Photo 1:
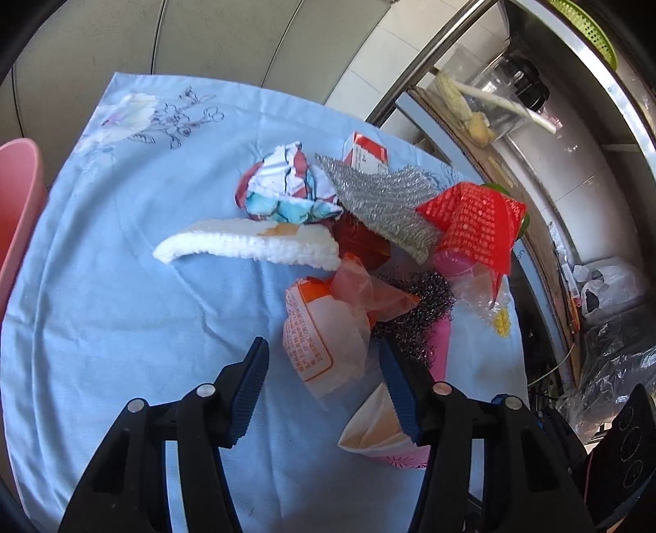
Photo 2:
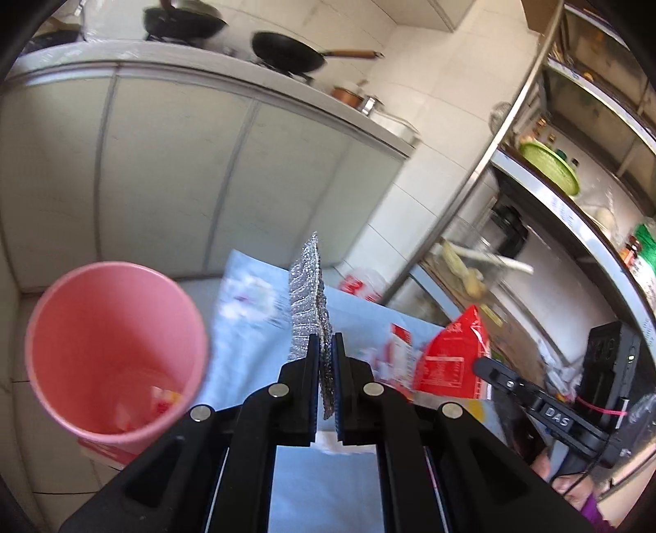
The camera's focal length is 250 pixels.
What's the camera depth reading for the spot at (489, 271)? 64.4 centimeters
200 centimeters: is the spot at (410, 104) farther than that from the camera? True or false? False
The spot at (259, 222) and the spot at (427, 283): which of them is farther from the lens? The spot at (259, 222)
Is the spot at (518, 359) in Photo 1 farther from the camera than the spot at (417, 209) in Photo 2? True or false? False
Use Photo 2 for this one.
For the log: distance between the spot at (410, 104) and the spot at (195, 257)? 118.7 centimeters
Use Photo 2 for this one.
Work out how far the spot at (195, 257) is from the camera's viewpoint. 80.6 centimeters
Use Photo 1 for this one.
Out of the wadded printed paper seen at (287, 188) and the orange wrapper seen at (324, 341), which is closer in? The orange wrapper
